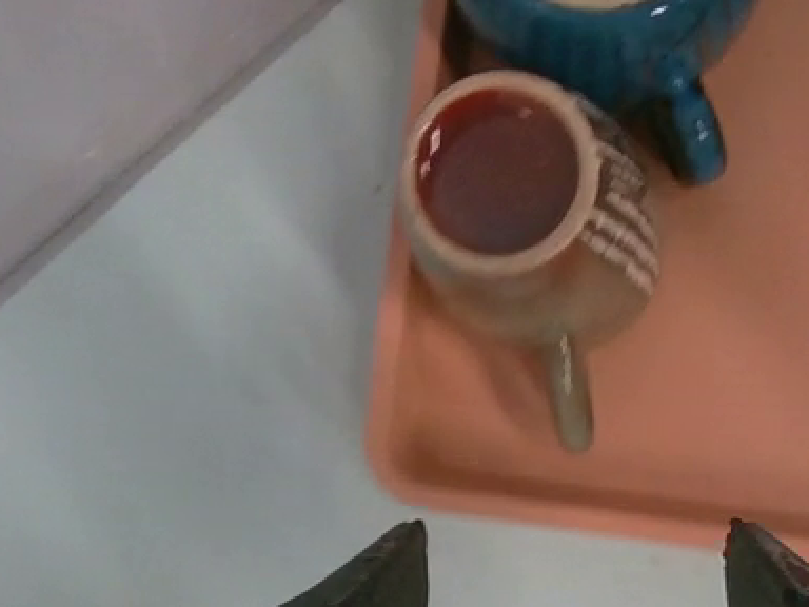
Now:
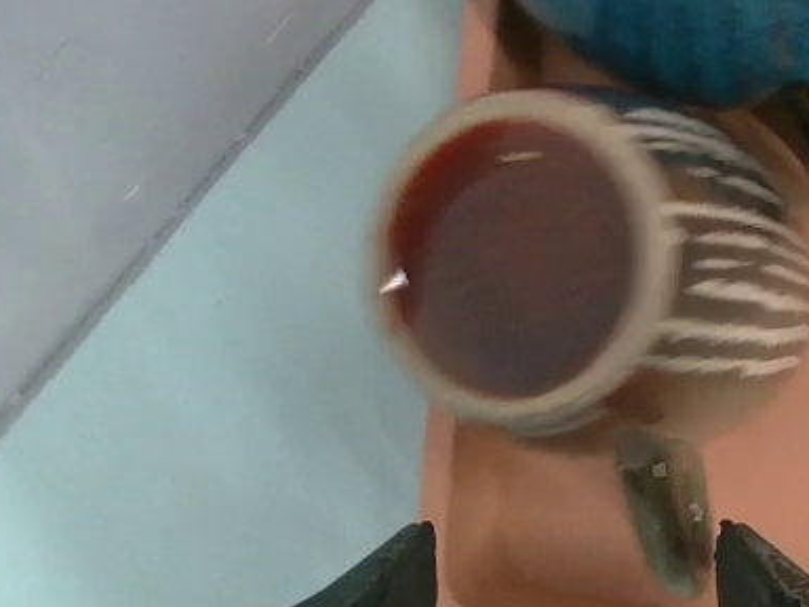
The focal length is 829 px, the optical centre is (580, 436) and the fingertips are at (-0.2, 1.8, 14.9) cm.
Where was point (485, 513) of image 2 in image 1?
[422, 397]
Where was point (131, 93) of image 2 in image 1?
[119, 61]
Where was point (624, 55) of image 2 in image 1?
[547, 67]
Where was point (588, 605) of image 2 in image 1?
[500, 471]
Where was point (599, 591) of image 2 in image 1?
[507, 463]
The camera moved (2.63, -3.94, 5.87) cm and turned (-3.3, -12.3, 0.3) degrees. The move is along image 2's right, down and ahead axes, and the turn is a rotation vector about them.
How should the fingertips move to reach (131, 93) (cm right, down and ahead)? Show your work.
Match in image 1: (119, 61)
Lens distortion: small
With the camera's turn undone = (119, 61) rotated by (3.3, 12.3, -0.3) degrees = (319, 40)
Disparity in x = 319 - 131 = 188 px
Pixels from centre = 319 - 580 = -261 px
Depth = (focal length × move right - pixels from centre × move ahead) / disparity = (829 × 2.63 - (-261) × 5.87) / 188 = (2180.27 - (-1532.07)) / 188 = 3712.34 / 188 = 19.7 cm
Right of the camera = (x - centre x) × depth / focal length = (131 - 580) × 19.7 / 829 = -10.7 cm
Down from the camera = (y - centre y) × depth / focal length = (93 - 436) × 19.7 / 829 = -8.2 cm
Offset = (right, down, depth) - fingertips = (-10.7, -8.2, 19.7) - (-0.2, 1.8, 14.9) = (-10.5, -10.0, 4.8) cm
Between the fingers? no
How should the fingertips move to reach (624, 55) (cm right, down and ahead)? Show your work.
Match in image 1: (547, 67)
Lens distortion: small
With the camera's turn undone = (547, 67) rotated by (3.3, 12.3, -0.3) degrees = (726, 2)
Disparity in x = 726 - 624 = 102 px
Pixels from centre = 726 - 580 = 146 px
Depth = (focal length × move right - pixels from centre × move ahead) / disparity = (829 × 2.63 - 146 × 5.87) / 102 = (2180.27 - 857.02) / 102 = 1323.25 / 102 = 13.0 cm
Right of the camera = (x - centre x) × depth / focal length = (624 - 580) × 13.0 / 829 = 0.7 cm
Down from the camera = (y - centre y) × depth / focal length = (55 - 436) × 13.0 / 829 = -6.0 cm
Offset = (right, down, depth) - fingertips = (0.7, -6.0, 13.0) - (-0.2, 1.8, 14.9) = (0.9, -7.8, -1.9) cm
Between the fingers? no
